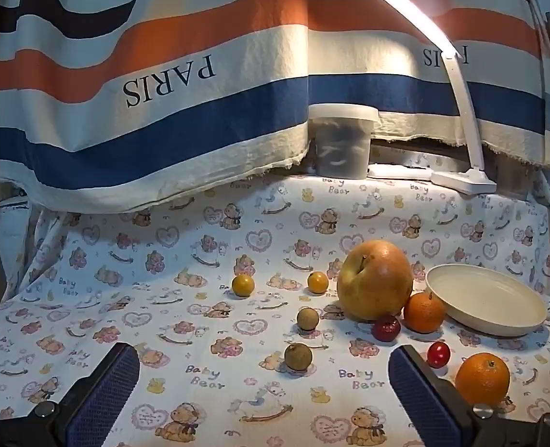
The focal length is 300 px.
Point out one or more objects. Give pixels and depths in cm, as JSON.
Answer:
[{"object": "large yellow-orange apple", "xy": [374, 282], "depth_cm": 27.2}, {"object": "small red cherry tomato", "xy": [438, 354], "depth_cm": 21.9}, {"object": "round orange", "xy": [482, 379], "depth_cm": 15.8}]

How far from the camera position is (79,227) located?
396 millimetres

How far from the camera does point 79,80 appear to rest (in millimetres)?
316

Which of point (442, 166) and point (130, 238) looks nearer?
point (130, 238)

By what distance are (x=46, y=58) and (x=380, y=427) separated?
24.22 inches

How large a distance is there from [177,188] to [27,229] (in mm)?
306

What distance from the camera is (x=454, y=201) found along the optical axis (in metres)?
0.397

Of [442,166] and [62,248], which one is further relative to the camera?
[442,166]

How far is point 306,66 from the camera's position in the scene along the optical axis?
0.365 m

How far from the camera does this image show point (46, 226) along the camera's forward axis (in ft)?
1.245

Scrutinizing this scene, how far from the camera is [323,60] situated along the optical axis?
427mm

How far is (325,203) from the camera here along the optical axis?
1.301ft

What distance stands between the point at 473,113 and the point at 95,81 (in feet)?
1.842

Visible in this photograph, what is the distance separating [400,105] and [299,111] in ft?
0.594

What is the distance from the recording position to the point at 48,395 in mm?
160

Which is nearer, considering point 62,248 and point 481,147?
point 62,248

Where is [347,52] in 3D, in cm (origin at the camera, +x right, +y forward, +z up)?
(12.0, 41.8, 28.4)

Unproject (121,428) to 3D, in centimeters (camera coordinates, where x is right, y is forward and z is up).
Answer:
(-10.8, 14.9, -14.1)
